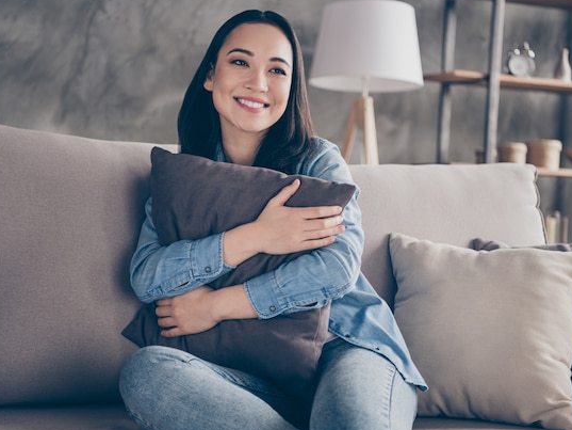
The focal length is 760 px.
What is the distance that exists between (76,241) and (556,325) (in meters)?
0.98

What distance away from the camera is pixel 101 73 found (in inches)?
134

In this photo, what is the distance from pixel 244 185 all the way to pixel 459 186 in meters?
0.66

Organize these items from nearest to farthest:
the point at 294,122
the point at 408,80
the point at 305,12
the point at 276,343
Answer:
the point at 276,343 < the point at 294,122 < the point at 408,80 < the point at 305,12

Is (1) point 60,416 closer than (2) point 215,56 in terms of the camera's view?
Yes

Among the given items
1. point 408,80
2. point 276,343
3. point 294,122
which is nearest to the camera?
point 276,343

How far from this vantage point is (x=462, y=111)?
3923 mm

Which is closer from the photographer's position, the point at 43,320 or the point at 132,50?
the point at 43,320

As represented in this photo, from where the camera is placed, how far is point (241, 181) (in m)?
1.45

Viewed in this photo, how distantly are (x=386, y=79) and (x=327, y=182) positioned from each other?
6.28 feet

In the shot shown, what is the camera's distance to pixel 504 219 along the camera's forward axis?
1.85 metres

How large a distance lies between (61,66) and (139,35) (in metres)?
0.37

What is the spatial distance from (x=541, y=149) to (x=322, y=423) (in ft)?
8.58

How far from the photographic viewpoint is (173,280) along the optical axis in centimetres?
144

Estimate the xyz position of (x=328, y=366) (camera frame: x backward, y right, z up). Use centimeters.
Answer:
(-139, 8, -28)

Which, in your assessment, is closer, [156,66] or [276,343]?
[276,343]

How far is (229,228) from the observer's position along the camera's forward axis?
4.73 ft

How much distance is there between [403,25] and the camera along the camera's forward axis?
2.98 metres

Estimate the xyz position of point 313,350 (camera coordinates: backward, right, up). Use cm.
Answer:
(-140, 5, -25)

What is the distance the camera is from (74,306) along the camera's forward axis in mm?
1488

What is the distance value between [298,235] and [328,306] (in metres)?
0.15

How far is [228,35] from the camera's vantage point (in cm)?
166

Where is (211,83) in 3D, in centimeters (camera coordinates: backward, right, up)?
(-170, -17, 29)
